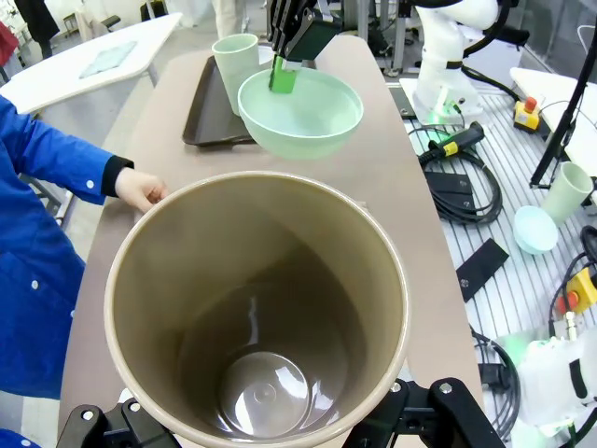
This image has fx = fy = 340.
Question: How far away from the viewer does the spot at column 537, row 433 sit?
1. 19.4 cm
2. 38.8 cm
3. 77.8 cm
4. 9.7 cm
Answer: 2.

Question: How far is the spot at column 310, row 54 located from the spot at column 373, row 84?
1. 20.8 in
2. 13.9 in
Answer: 1.

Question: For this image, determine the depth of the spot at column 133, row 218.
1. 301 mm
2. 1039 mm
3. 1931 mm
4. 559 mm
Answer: 4.

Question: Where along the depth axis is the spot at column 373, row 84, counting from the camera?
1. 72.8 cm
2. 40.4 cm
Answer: 1.

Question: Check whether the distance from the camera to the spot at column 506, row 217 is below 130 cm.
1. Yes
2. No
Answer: 1.

